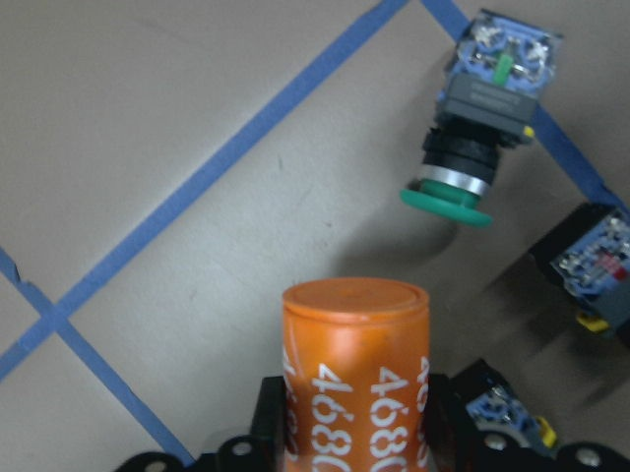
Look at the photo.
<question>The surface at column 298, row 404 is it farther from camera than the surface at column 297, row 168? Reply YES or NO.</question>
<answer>NO</answer>
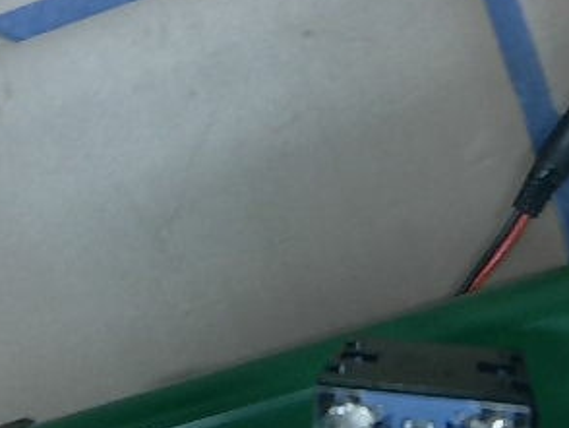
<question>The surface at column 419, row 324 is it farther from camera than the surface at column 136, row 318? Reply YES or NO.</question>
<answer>NO</answer>
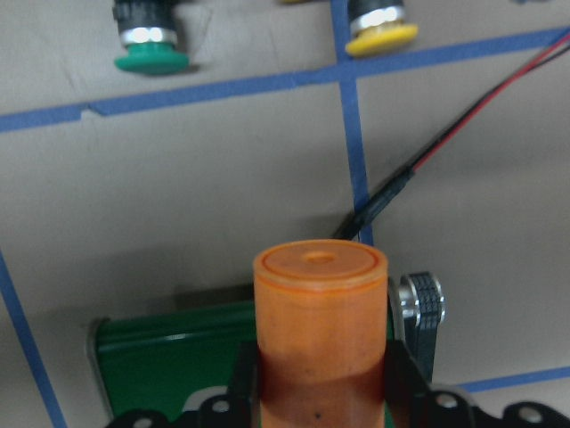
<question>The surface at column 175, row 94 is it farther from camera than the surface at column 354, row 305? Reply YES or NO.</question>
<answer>YES</answer>
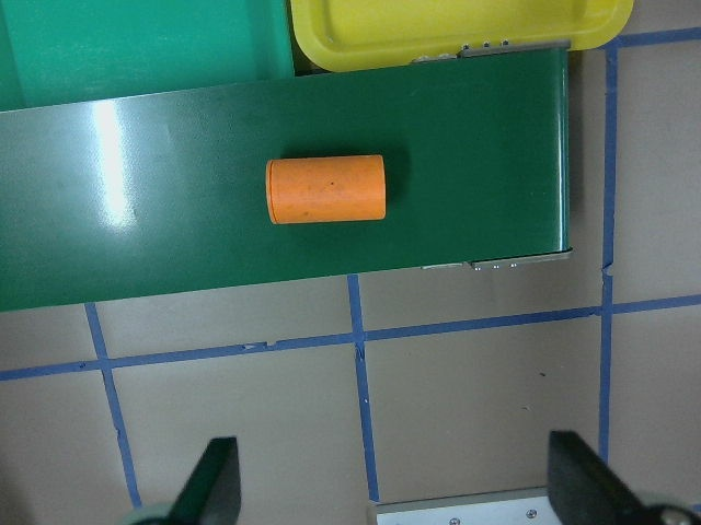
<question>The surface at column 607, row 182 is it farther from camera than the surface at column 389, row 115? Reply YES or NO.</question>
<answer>YES</answer>
